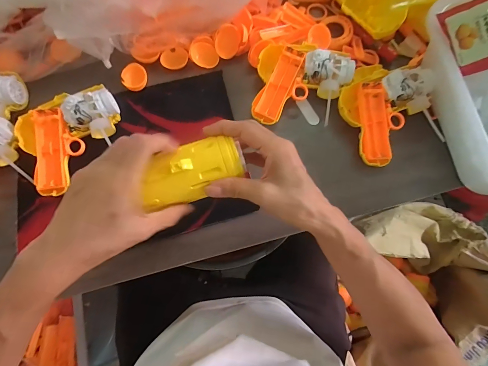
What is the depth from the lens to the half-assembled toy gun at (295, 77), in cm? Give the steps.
Edge pixels: (252, 115), (354, 61)
Actual size parallel to the image plane ≈ 16.8 cm
Apparent size = √((354 − 252)² + (115 − 61)²) = 115 px
Focal length ≈ 280 px
Distance = focal length × actual size ÷ apparent size = 280 × 16.8 ÷ 115 = 40.9 cm
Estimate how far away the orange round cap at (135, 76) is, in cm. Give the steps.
Edge pixels: (134, 62), (134, 91)
Actual size parallel to the image plane ≈ 4.5 cm
Apparent size = 91 − 62 = 29 px
Distance = focal length × actual size ÷ apparent size = 280 × 4.5 ÷ 29 = 43.4 cm
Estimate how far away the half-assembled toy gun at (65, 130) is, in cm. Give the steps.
Edge pixels: (22, 150), (115, 99)
Actual size parallel to the image plane ≈ 14.4 cm
Apparent size = √((115 − 22)² + (150 − 99)²) = 106 px
Distance = focal length × actual size ÷ apparent size = 280 × 14.4 ÷ 106 = 38.0 cm
